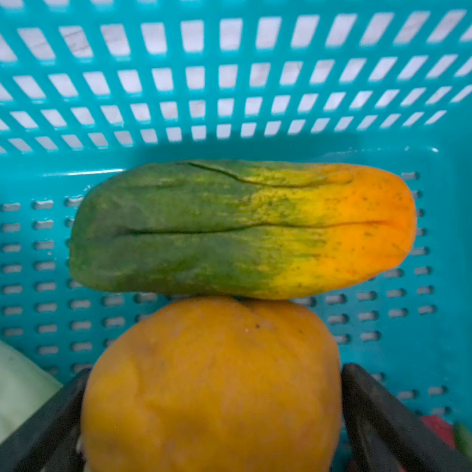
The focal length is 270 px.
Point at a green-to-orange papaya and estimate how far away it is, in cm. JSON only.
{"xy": [236, 228], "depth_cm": 8.6}
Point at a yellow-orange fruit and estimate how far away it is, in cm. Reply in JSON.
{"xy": [212, 408], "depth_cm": 6.2}
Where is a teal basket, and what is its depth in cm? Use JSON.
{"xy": [212, 82], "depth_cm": 8.6}
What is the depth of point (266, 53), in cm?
7.8
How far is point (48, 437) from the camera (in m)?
0.068
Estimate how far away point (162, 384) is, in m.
0.065
